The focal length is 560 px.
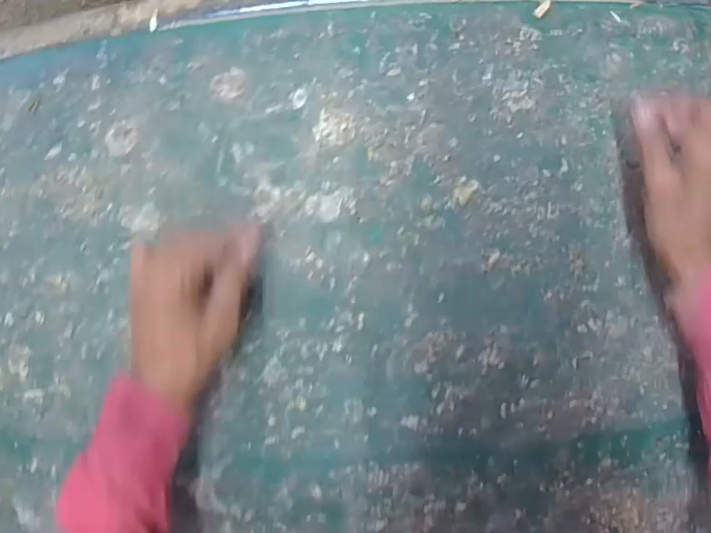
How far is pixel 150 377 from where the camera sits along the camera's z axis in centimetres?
34.7

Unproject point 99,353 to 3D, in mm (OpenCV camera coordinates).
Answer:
(-222, 79, 450)

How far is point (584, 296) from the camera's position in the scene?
1.391 ft

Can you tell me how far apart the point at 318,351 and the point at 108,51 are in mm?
349

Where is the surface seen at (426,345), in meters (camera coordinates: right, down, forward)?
(0.054, 0.062, 0.432)

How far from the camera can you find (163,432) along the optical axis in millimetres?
344

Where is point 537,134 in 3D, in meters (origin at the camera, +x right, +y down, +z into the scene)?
(0.151, -0.109, 0.442)

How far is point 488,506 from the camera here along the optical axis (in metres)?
0.409

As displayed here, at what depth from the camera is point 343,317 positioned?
1.447 ft

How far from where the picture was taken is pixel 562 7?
0.447m

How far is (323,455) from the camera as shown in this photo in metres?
0.426

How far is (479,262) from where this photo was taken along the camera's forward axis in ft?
1.434

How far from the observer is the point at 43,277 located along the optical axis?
18.19 inches

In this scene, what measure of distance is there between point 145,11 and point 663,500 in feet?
2.153
